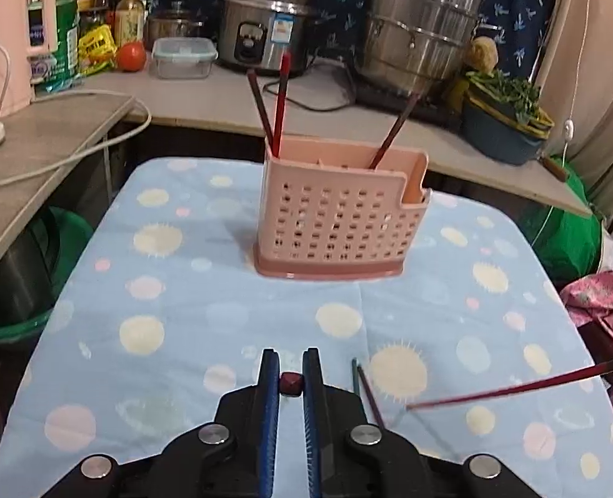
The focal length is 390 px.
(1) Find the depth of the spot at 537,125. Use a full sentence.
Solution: From the viewpoint of this photo, the spot at 537,125 is 28.7 in away.
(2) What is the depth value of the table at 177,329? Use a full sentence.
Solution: From where the picture was taken, the table at 177,329 is about 14.1 in away.
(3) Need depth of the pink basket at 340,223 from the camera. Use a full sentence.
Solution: The pink basket at 340,223 appears at a camera distance of 15.8 in.
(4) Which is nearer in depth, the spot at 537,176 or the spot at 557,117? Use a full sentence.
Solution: Between the spot at 537,176 and the spot at 557,117, the lens is nearest to the spot at 537,176.
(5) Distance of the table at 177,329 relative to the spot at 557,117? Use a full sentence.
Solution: A string stretched from the spot at 557,117 to the table at 177,329 would measure 49.6 in.
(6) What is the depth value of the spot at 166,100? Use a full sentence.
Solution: By my estimate, the spot at 166,100 is 27.1 in from the camera.
